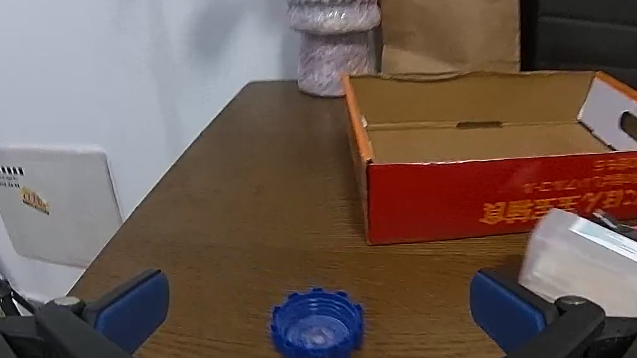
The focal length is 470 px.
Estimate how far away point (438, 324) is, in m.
0.280
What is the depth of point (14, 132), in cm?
96.2
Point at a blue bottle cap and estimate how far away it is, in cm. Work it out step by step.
Pixel: (317, 327)
Edge pixels: (269, 329), (364, 329)
Span in the image = 364 − 269 = 95 px
True span ≈ 5.4 cm
Depth = focal length × true span / span in the image = 470 × 5.4 / 95 = 26.7 cm
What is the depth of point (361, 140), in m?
0.360
